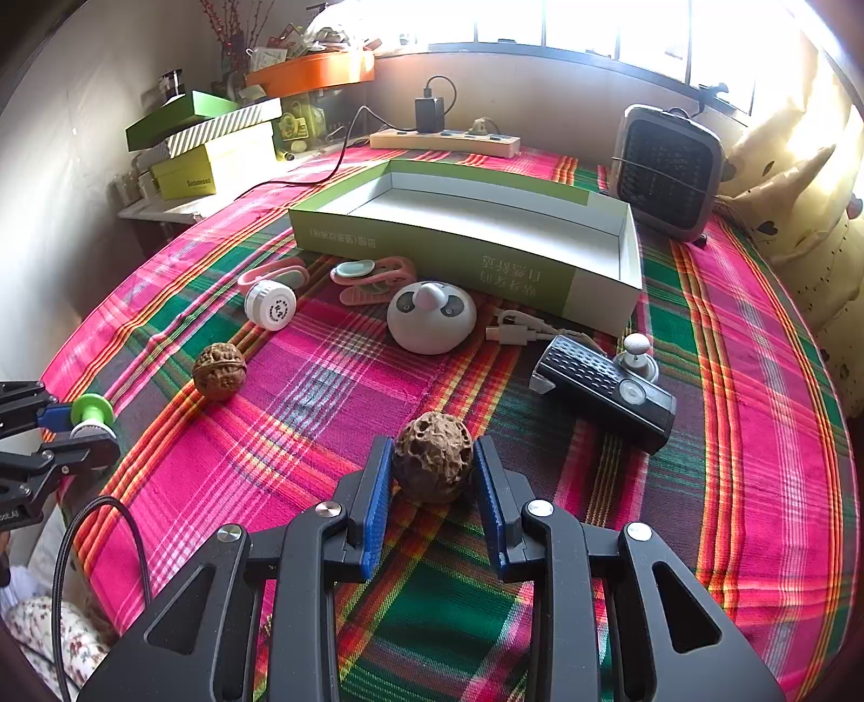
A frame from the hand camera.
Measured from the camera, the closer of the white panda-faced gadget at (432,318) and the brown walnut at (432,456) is the brown walnut.
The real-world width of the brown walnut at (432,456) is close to 27 mm.
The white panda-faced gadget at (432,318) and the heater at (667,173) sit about 292 mm from each other.
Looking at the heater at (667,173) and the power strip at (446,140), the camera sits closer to the heater.
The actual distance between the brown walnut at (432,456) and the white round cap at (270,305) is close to 126 mm.
